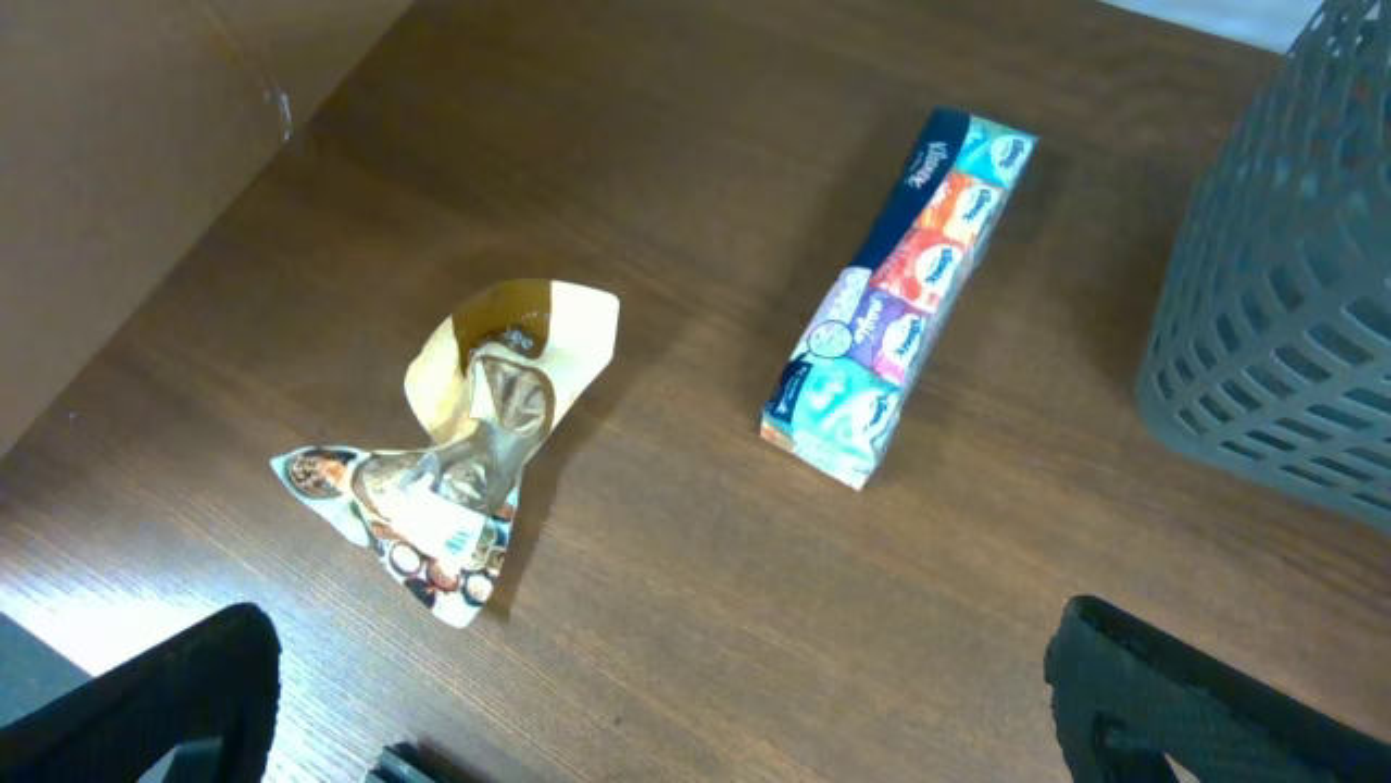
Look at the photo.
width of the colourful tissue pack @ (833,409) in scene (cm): 6.4
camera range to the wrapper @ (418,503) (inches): 16.0
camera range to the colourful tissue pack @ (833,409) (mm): 399
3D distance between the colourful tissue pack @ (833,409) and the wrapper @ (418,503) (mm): 244
